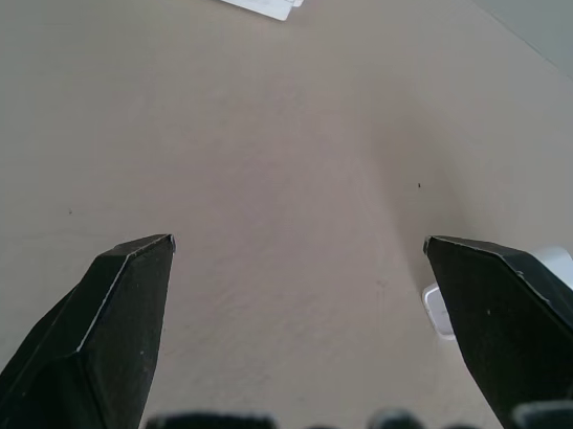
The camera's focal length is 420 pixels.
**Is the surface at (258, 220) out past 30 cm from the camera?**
No.

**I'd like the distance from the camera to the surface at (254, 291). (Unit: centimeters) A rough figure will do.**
The depth is 18 cm.

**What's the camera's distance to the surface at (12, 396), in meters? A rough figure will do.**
0.05 m from the camera.

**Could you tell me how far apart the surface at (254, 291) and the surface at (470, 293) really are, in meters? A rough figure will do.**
roughly 0.11 m

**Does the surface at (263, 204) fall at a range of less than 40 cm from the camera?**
Yes.

